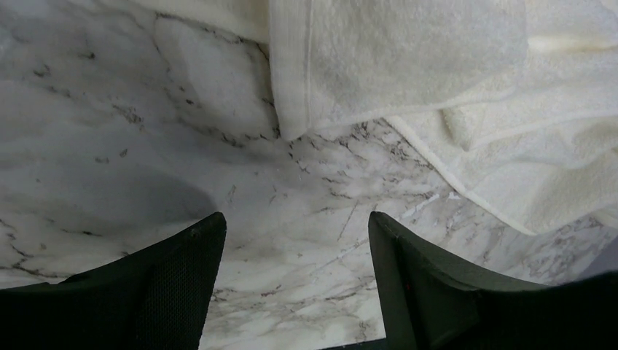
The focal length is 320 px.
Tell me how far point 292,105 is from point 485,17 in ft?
0.261

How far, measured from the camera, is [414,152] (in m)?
0.199

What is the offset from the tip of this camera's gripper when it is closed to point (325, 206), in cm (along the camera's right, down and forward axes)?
(1.5, -0.2, 3.8)

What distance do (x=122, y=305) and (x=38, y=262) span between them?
3.65 inches

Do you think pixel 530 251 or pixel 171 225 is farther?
pixel 530 251

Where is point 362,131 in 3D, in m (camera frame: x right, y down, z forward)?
(0.027, -0.025, 0.169)

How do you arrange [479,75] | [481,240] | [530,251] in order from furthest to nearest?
[530,251]
[481,240]
[479,75]

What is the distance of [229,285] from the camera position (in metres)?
0.185

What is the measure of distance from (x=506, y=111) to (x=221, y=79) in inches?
7.16

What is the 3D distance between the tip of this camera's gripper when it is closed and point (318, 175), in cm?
3.2

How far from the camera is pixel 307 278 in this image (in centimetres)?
21.6

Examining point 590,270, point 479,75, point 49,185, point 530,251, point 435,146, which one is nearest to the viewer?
point 49,185

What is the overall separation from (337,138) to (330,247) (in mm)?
81

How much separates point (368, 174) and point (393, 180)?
0.023m

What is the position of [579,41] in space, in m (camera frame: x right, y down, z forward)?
(0.167, -0.085, 0.195)

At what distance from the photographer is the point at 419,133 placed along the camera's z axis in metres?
0.190

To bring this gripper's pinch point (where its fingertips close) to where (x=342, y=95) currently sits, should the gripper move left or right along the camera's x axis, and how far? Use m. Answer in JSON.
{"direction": "right", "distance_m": 0.021}

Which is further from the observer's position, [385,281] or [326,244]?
[326,244]

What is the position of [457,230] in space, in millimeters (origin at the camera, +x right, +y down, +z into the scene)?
(130, 46, 282)

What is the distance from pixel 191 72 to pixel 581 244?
0.650 meters

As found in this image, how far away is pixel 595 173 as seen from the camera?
29.1 centimetres

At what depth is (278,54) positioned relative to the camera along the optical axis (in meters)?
0.114

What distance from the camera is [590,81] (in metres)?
0.217

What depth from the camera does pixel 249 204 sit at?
0.161m

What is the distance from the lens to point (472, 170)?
0.235 m

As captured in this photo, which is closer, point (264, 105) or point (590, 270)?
point (264, 105)

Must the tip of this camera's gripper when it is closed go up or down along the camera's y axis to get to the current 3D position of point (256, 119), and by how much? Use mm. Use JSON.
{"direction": "up", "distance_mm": 44}
